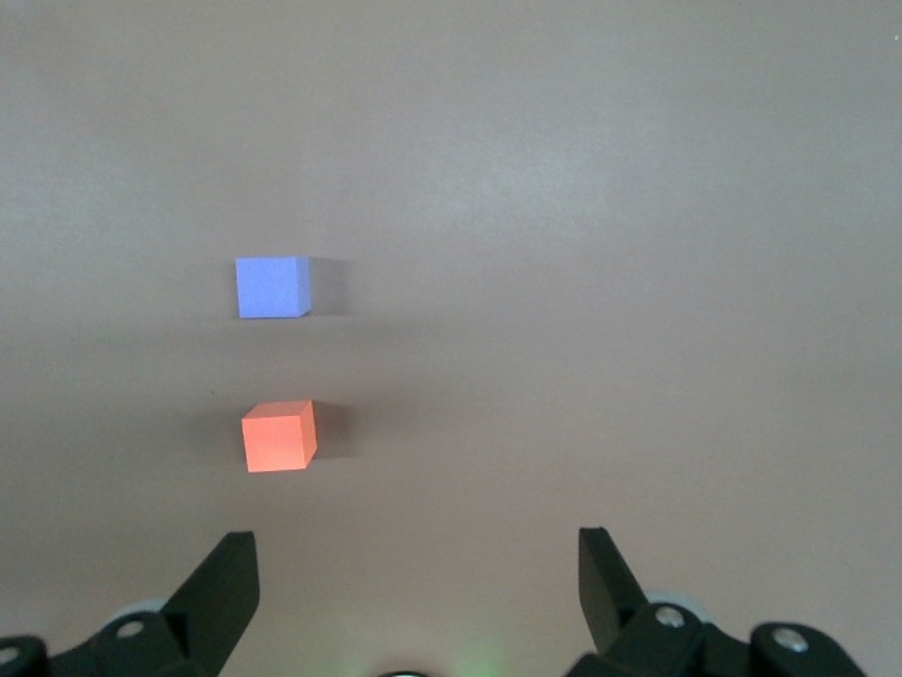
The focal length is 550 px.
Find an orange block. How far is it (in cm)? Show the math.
Position in the image: (279, 430)
Endpoints: (245, 439), (315, 433)
Size in pixels = √((315 - 245)² + (439 - 433)²) = 70 px
Real size ≈ 7.4 cm
Distance from the camera = focal length · real size / size in pixels = 550 · 7.4 / 70 = 58.1 cm
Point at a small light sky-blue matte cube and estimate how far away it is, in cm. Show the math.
Position in the image: (274, 285)
Endpoints: (272, 259), (274, 318)
Size in pixels = √((274 - 272)² + (318 - 259)²) = 59 px
Real size ≈ 5.9 cm
Distance from the camera = focal length · real size / size in pixels = 550 · 5.9 / 59 = 55.0 cm
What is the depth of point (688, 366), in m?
0.64
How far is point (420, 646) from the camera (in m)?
0.70
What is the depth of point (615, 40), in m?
0.57
